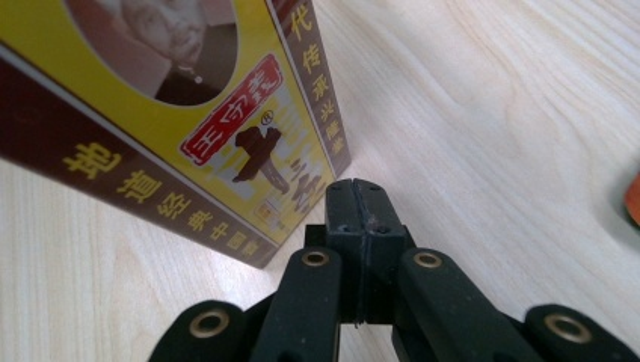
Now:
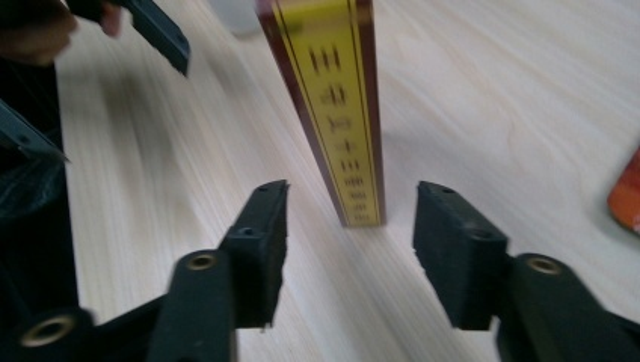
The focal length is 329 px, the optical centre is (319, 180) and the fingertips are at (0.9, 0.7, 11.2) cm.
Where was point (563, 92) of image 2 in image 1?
[581, 52]
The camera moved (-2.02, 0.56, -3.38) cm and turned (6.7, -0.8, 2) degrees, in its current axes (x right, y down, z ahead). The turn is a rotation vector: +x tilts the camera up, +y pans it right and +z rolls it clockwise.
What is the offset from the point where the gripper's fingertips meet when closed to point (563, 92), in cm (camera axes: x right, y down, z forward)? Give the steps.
Match in image 1: (581, 52)
Lens distortion: small
Without the rotation = (581, 52) rotated by (-6.7, 0.8, -2) degrees = (574, 85)
Shift in x = 574 - 563 = 11 px
Pixels from centre = 574 - 319 = 255 px
Depth = (focal length · move right - pixels from centre · move ahead) / shift = (329 · (-2.02) - 255 · (-3.38)) / 11 = (-664.58 - (-861.9)) / 11 = 197.32 / 11 = 17.9 cm
Right of the camera ≈ 13.4 cm
Down from the camera ≈ -4.9 cm
Offset = (right, down, depth) - fingertips = (13.4, -4.9, 17.9) - (0.9, 0.7, 11.2) = (12.5, -5.6, 6.7) cm
Is that point where the fingertips would close? no
